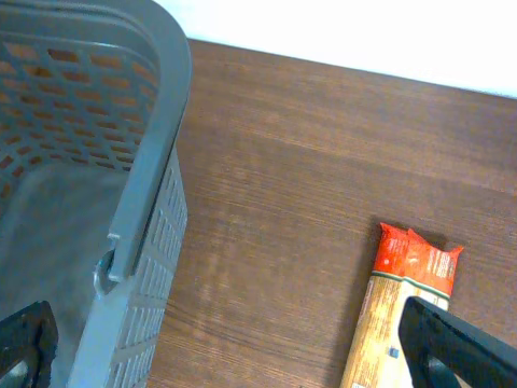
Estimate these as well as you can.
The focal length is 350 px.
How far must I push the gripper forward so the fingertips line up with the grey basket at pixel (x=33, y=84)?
Estimated 10.0 inches.
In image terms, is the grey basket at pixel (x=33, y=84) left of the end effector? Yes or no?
Yes
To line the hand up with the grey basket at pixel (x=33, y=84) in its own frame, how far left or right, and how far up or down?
Go 7.0 inches to the left and 0.9 inches up.
